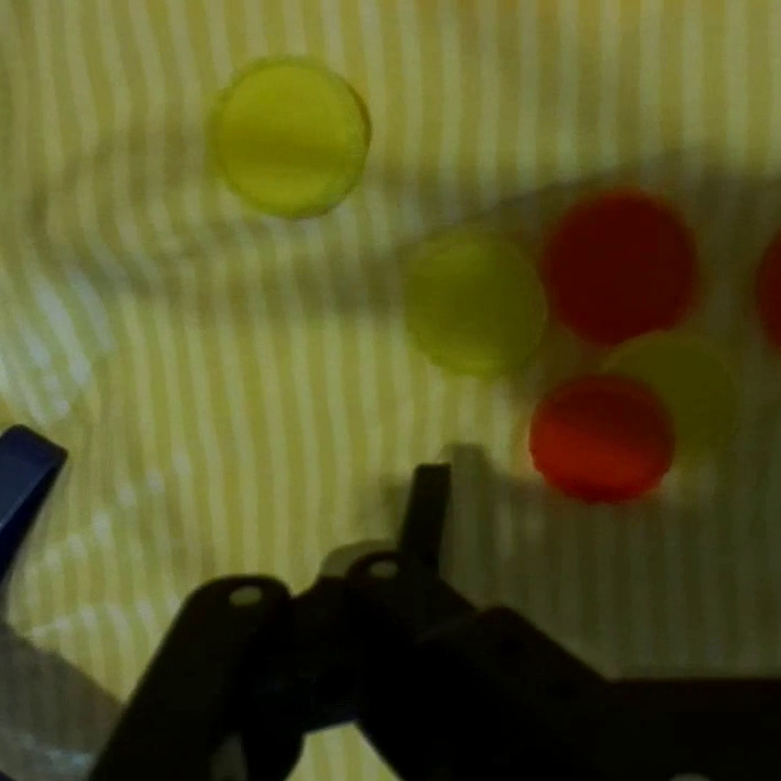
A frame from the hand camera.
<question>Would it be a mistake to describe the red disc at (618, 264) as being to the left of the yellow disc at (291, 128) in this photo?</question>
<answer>yes</answer>
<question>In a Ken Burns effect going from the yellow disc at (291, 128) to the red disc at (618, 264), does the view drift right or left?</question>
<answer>right</answer>
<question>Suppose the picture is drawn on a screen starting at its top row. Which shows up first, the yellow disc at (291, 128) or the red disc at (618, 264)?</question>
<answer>the yellow disc</answer>
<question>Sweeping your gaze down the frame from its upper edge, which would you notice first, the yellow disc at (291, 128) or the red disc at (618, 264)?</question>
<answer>the yellow disc</answer>
